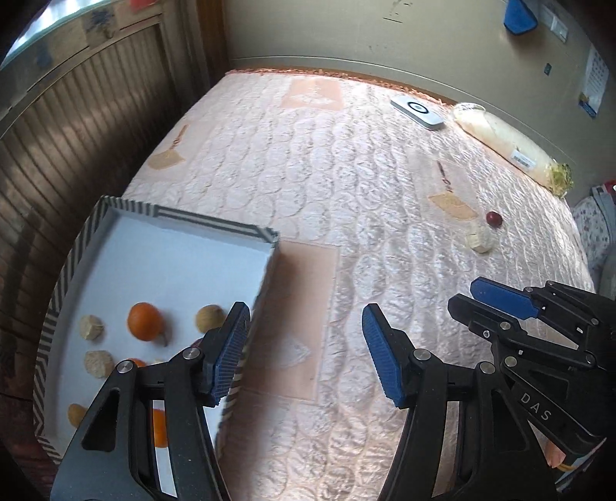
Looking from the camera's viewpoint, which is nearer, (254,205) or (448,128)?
(254,205)

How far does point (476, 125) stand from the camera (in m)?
0.302

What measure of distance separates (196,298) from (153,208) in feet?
0.319

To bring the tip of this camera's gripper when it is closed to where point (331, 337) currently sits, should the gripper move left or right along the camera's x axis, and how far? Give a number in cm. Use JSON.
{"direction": "right", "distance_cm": 2.1}

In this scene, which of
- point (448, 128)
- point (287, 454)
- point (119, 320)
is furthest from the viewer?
point (448, 128)

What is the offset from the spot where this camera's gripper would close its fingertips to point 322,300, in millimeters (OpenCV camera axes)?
(15, 5, 61)

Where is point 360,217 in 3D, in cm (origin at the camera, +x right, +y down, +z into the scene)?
(5.6, -3.5, 23.2)

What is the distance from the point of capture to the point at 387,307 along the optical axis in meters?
0.190

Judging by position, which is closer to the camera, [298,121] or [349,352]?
[349,352]

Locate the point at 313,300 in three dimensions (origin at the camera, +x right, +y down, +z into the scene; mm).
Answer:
(7, 39, 191)

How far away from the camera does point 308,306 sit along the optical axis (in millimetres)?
189

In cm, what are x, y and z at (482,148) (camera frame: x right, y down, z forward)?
(33.1, -19.1, 31.7)

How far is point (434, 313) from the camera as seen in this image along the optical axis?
0.188m

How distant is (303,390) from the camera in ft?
0.517

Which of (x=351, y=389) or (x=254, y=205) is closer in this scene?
(x=351, y=389)

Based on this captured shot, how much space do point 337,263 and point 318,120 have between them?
233 mm

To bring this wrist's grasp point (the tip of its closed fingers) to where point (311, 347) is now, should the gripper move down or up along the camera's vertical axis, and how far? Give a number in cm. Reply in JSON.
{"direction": "down", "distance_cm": 3.9}

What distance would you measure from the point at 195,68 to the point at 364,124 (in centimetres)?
50.6

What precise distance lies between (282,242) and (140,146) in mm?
421

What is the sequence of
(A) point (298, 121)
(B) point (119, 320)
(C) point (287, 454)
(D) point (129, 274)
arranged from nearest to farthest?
(C) point (287, 454) < (B) point (119, 320) < (D) point (129, 274) < (A) point (298, 121)

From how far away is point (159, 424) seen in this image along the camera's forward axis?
116mm

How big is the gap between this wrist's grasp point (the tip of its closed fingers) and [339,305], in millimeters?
66

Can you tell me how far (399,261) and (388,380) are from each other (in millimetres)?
153

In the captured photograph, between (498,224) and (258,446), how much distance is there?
1.171 ft

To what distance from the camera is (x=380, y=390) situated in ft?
0.517

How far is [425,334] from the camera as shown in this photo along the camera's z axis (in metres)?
0.179

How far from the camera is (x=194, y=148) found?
0.926ft
